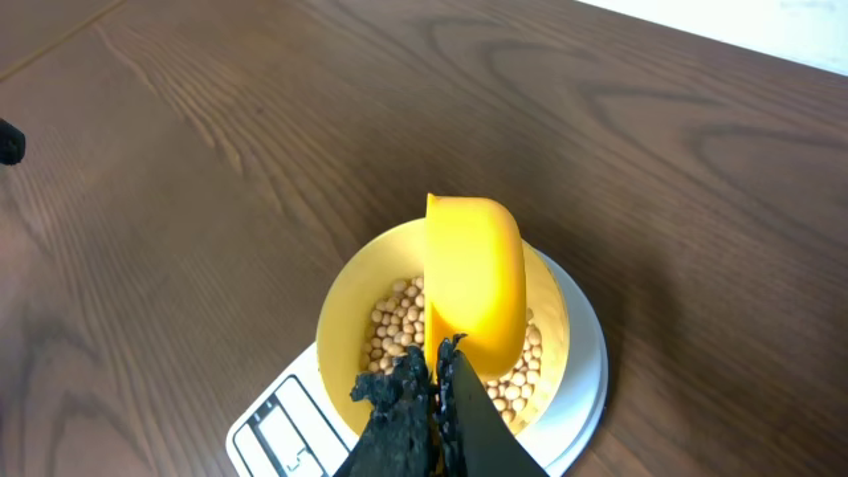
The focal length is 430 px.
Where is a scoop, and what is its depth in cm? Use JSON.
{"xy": [475, 305], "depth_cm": 11.9}
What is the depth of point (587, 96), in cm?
36.0
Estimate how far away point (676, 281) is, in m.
0.267
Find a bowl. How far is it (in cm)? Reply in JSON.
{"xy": [387, 260], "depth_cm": 24.1}
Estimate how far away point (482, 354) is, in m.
0.120
